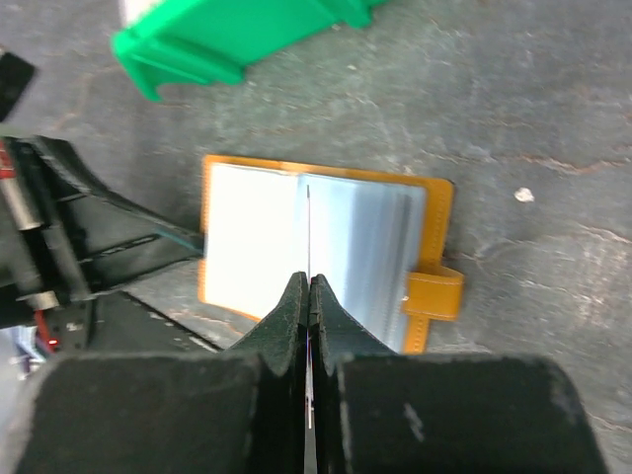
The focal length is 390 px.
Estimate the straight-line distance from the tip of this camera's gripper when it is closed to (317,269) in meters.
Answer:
0.067

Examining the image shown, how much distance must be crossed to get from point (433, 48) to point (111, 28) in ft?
0.896

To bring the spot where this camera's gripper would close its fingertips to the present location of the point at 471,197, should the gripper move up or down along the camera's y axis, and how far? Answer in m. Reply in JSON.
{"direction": "up", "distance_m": 0.037}

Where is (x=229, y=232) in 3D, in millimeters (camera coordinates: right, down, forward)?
(-55, -4, 249)

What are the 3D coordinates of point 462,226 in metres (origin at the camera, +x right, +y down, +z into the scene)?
(0.073, -0.006, 0.190)

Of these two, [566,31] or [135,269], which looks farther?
[135,269]

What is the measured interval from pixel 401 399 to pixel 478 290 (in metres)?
0.173

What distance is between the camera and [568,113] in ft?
0.541

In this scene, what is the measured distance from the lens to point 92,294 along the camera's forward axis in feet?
0.758

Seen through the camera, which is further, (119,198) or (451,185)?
(119,198)

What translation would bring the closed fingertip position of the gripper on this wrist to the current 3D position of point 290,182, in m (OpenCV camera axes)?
(-0.011, -0.050, 0.074)

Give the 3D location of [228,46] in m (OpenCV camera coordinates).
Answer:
(-0.049, -0.109, 0.218)

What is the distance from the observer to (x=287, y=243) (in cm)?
22.7

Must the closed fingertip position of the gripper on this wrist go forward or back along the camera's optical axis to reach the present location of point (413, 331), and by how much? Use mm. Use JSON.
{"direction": "forward", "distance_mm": 54}

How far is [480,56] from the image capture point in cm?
18.1

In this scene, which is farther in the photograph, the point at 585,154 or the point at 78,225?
the point at 78,225

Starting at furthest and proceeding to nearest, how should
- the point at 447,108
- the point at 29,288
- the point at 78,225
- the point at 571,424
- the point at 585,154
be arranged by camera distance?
the point at 78,225
the point at 29,288
the point at 447,108
the point at 585,154
the point at 571,424

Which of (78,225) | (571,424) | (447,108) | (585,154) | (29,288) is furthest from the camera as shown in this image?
(78,225)

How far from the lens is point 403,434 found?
3.0 centimetres

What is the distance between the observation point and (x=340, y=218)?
8.11 inches

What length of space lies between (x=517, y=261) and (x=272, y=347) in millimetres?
142

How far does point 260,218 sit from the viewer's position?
23.7 centimetres

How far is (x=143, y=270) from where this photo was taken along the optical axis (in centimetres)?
25.1

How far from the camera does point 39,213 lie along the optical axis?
0.211m

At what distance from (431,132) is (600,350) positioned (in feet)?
0.405

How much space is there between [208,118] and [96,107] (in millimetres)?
138

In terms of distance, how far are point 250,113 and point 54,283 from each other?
0.512 feet
